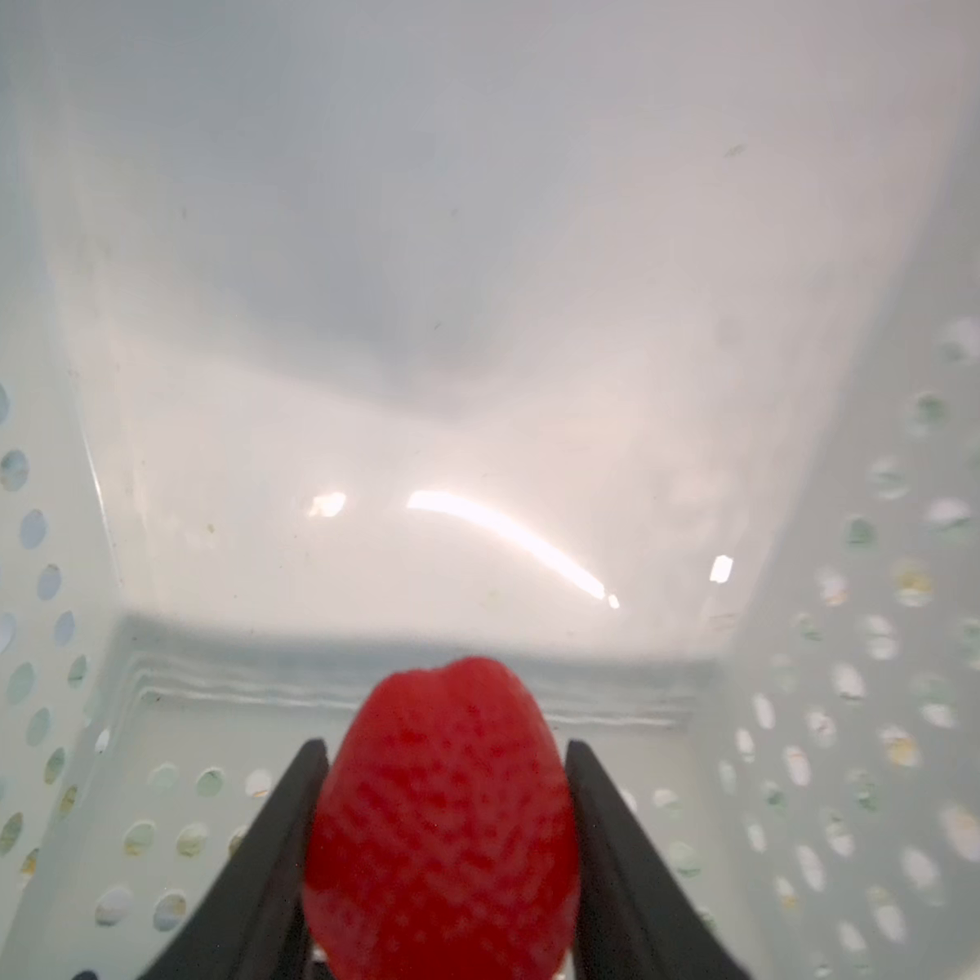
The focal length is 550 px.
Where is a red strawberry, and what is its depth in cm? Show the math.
Pixel: (443, 831)
Endpoints: (314, 819), (572, 819)
Size in pixels = 572 − 314 = 258 px
Real size ≈ 3.6 cm
Depth = focal length × real size / size in pixels = 550 × 3.6 / 258 = 7.7 cm
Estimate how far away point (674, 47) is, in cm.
10.5
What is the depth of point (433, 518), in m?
0.151
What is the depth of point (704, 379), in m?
0.135
